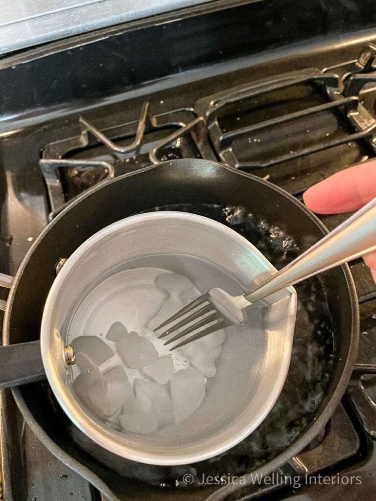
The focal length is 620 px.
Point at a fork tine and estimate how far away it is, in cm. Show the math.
Pixel: (187, 320)
Opposite edges: (158, 337), (212, 305)
Apparent size = sqrt((212 - 158)^2 + (337 - 305)^2) = 63 px
Real size ≈ 3.9 cm
Distance = focal length * real size / apparent size = 620 * 3.9 / 63 = 38.4 cm
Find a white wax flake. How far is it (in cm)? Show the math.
Pixel: (186, 393)
Opposite edges: (178, 423), (192, 367)
Apparent size = sqrt((192 - 178)^2 + (423 - 367)^2) = 58 px
Real size ≈ 3.6 cm
Distance = focal length * real size / apparent size = 620 * 3.6 / 58 = 38.5 cm
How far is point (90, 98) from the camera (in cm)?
48.1
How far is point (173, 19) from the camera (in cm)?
45.3
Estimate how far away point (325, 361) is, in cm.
38.7
